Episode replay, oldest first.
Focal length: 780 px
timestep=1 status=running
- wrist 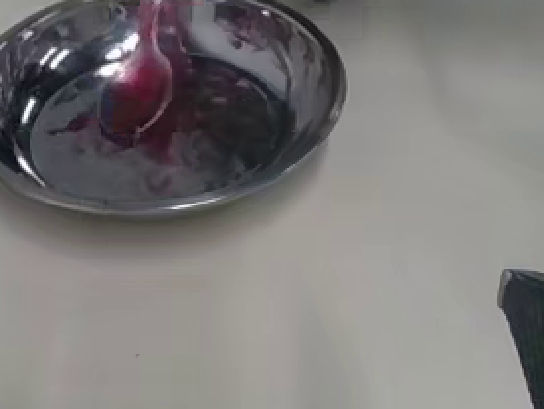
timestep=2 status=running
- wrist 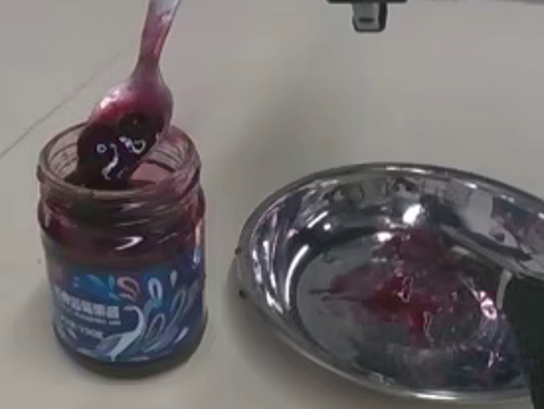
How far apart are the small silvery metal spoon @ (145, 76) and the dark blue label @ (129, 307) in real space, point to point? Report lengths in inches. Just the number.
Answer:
3.0
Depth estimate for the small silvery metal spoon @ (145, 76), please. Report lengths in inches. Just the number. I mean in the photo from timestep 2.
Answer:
10.2
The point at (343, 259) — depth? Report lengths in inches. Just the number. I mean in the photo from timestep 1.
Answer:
10.1
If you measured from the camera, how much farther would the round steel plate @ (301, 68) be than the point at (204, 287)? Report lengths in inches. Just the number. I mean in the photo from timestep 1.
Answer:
2.2
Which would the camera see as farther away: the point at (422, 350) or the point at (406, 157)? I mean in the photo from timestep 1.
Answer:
point at (406, 157)
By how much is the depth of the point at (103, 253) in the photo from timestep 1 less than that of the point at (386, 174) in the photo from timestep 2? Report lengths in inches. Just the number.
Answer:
3.9
